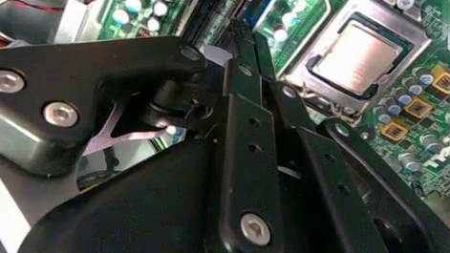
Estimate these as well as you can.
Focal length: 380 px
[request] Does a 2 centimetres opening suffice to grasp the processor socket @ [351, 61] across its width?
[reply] nope
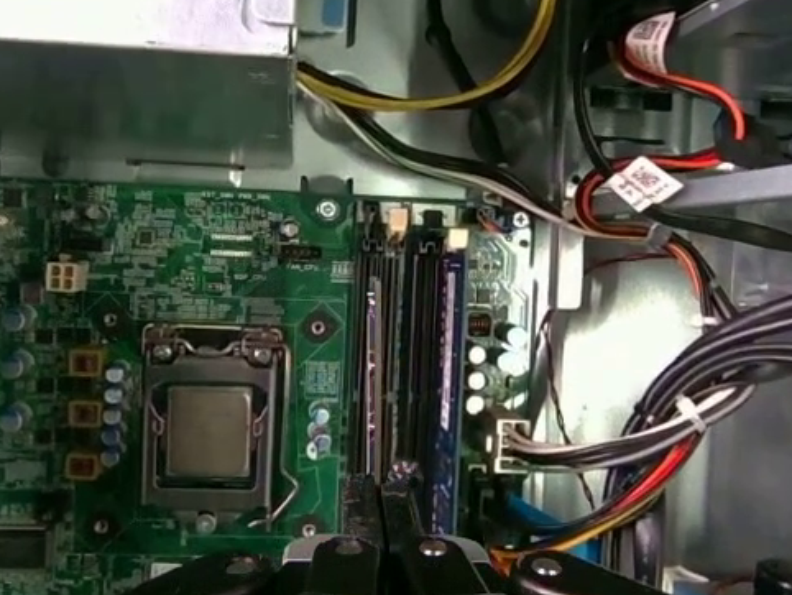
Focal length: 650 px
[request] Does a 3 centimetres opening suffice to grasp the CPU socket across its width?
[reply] nope
